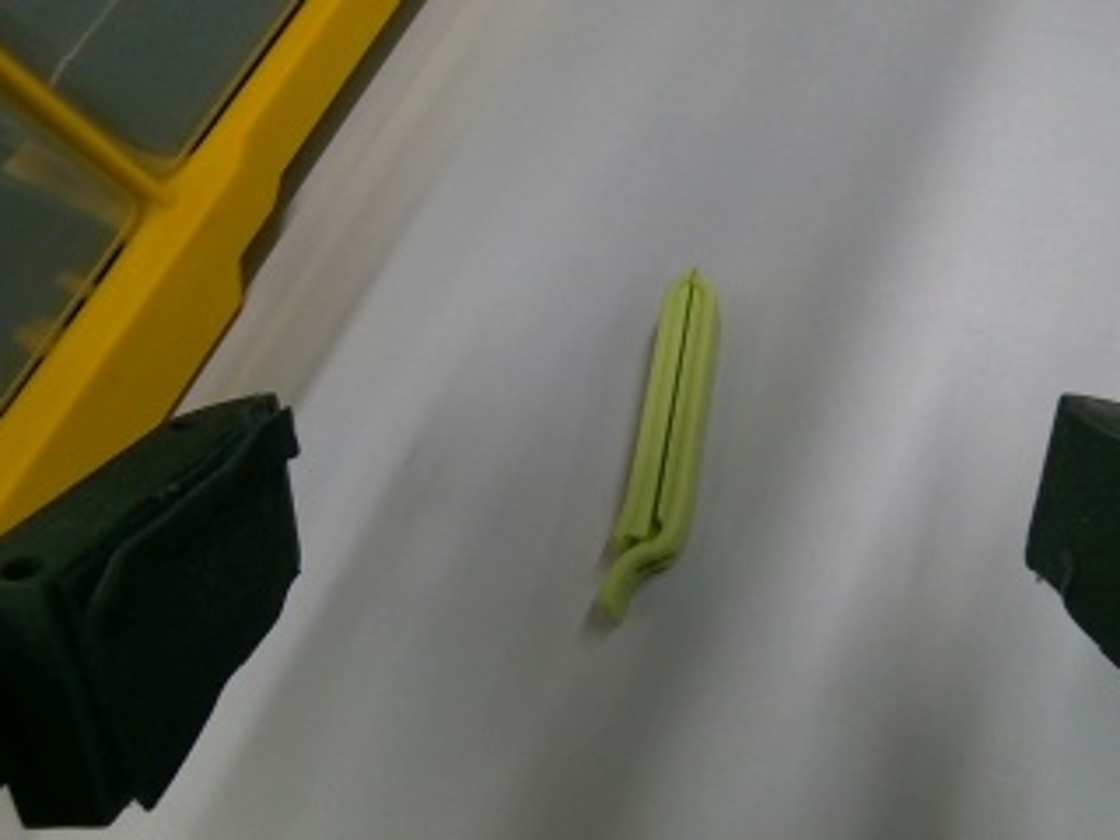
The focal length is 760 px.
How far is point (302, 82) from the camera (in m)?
0.190
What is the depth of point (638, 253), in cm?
16.9
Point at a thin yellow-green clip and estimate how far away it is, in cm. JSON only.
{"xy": [652, 530], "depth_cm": 13.6}
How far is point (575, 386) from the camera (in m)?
0.160
